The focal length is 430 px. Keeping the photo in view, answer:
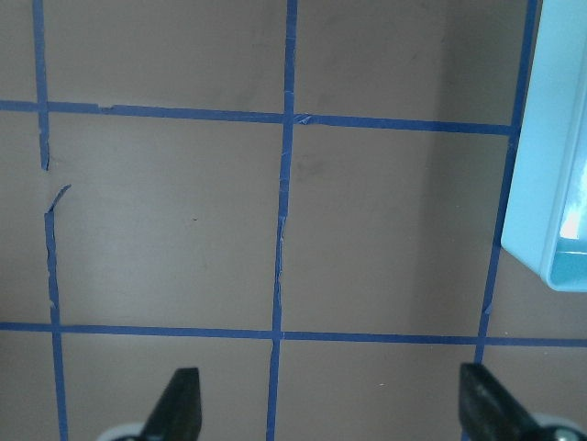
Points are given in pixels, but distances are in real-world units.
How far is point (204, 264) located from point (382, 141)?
0.757 feet

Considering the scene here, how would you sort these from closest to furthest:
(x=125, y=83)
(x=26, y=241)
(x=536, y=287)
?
1. (x=125, y=83)
2. (x=26, y=241)
3. (x=536, y=287)

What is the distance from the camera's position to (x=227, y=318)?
48.1 cm

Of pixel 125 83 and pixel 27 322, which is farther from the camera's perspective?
pixel 27 322

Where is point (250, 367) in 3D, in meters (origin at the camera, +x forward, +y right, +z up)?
(0.496, -0.052, -0.171)

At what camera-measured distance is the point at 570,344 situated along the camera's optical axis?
0.504m

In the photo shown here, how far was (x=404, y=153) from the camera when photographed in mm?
448

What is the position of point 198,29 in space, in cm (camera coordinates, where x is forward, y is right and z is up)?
(41.5, -9.4, 18.5)

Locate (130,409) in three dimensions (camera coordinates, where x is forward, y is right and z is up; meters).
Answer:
(0.503, -0.195, -0.223)

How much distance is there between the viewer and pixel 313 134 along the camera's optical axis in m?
0.440

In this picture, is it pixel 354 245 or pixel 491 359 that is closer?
pixel 354 245

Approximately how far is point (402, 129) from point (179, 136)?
0.229m

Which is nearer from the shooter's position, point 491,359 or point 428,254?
point 428,254

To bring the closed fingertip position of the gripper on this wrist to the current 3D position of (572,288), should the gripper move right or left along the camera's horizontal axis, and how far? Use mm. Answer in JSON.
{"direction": "right", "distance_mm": 229}

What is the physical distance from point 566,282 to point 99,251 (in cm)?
45.9

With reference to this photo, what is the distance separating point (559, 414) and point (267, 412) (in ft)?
1.187

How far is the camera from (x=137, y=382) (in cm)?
49.6

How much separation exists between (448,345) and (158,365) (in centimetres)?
33.8

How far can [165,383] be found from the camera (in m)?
0.497

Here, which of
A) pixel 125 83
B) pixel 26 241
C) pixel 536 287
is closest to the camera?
pixel 125 83

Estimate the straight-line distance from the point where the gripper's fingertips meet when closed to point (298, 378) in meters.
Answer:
0.364

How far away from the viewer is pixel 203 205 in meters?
0.452

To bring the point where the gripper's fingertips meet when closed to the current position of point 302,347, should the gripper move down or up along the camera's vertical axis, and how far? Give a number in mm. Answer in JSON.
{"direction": "down", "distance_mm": 89}

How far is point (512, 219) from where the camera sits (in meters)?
0.449

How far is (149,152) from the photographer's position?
43.9 centimetres

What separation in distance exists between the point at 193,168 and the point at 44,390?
0.316 m

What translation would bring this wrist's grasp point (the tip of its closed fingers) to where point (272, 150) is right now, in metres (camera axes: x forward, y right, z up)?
(0.282, -0.035, 0.130)
